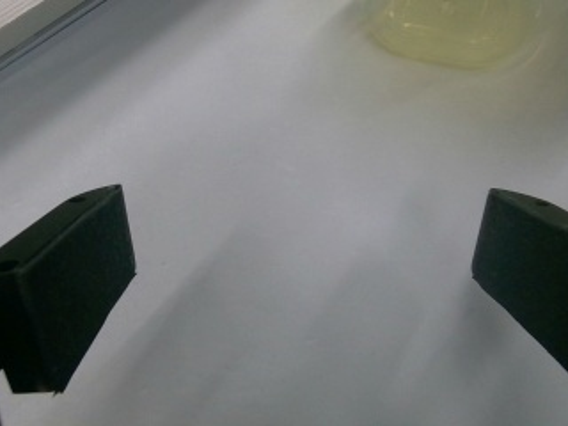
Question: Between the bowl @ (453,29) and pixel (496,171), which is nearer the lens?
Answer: pixel (496,171)

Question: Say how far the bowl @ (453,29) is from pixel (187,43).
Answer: roughly 4.5 inches

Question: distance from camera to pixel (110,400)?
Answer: I'd say 4.3 inches.

